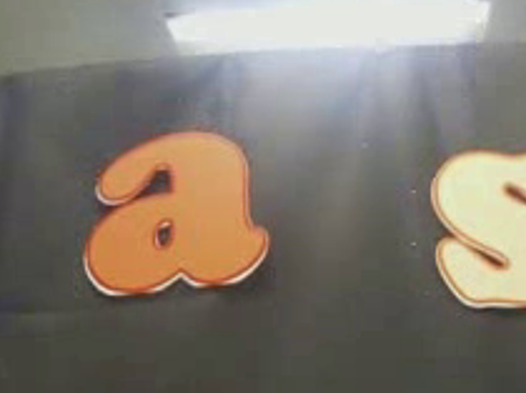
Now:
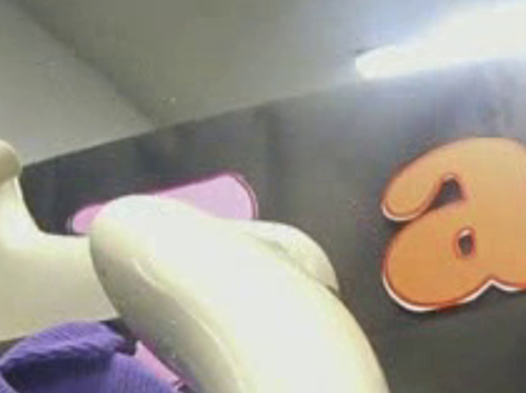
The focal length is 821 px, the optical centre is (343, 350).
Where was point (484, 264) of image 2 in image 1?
[177, 256]
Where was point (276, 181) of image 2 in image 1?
[4, 152]
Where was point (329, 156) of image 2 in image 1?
[58, 134]
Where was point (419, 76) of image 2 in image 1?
[162, 64]
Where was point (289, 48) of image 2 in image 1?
[102, 11]
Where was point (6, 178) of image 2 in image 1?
out of view
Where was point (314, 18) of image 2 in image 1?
out of view
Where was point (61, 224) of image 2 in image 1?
out of view
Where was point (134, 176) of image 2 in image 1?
out of view
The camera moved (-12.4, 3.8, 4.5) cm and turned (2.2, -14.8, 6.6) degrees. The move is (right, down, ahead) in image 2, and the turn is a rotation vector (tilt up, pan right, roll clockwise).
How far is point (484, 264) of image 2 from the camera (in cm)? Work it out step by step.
Same point in image 1: (177, 256)
Lens distortion: too large to triangulate
Depth by eye ≈ 94.5 cm
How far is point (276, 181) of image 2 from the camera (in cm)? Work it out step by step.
Same point in image 1: (4, 152)
Lens distortion: too large to triangulate
Depth by eye ≈ 107.7 cm
